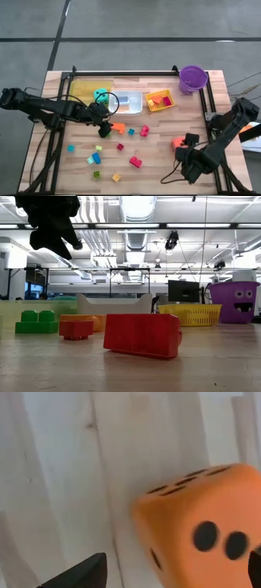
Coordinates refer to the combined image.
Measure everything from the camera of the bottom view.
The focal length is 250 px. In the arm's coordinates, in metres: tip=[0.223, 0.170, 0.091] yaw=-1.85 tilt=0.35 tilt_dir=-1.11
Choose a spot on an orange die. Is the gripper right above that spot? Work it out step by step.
Orange die: pixel (212, 548)
Spot straight below the gripper: (165, 550)
Error right in the image ≈ 0.026 m
Error up in the image ≈ -0.001 m
Image right, in the arm's axes = (cos(yaw), sin(yaw)) = (cos(-1.85), sin(-1.85)) = (-0.276, -0.961)
Image up, in the arm's axes = (-sin(yaw), cos(yaw)) = (0.961, -0.276)
Move = error right × image right + error up × image up = 0.026 × (-0.276, -0.961) + (-0.001) × (0.961, -0.276) = (-0.008, -0.025) m
New position = tip + move = (0.223, 0.170) + (-0.008, -0.025) = (0.215, 0.145) m
Length of the move = √((-0.008)² + (-0.025)²) = 0.026 m
Lined up (within 0.02 m)? 0.026 ≥ 0.02, so no
